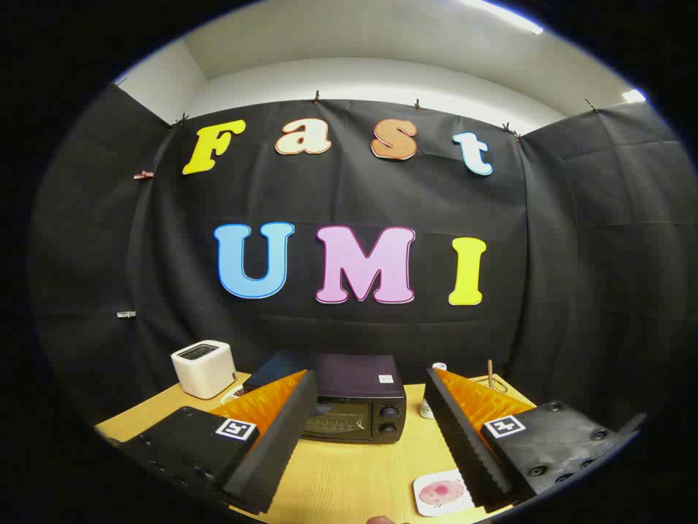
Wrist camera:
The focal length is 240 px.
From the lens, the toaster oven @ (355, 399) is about 36.9 centimeters away.
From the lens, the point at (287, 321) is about 82.2 centimeters away.
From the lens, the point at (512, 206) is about 91.9 centimeters away.
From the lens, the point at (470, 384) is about 10.2 centimeters away.
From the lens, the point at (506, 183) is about 93.2 centimeters away.
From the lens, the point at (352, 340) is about 82.5 centimeters away.
